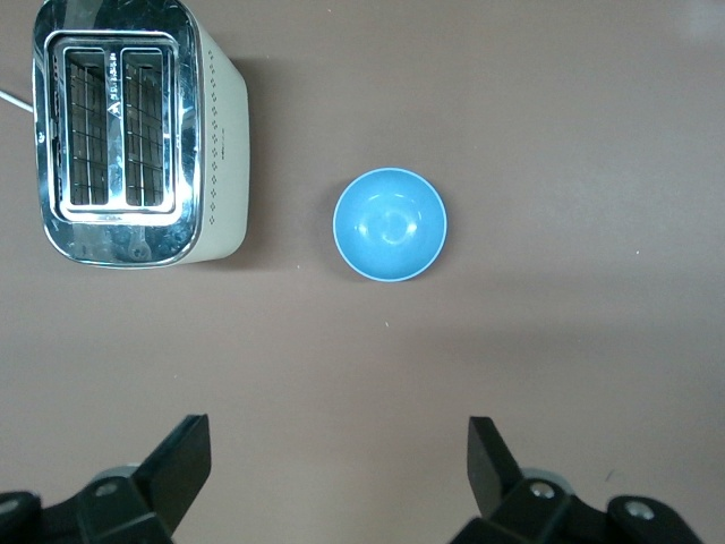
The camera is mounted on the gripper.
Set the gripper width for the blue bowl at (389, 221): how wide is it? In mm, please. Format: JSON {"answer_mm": 138}
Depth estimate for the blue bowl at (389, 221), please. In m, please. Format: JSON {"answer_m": 0.554}
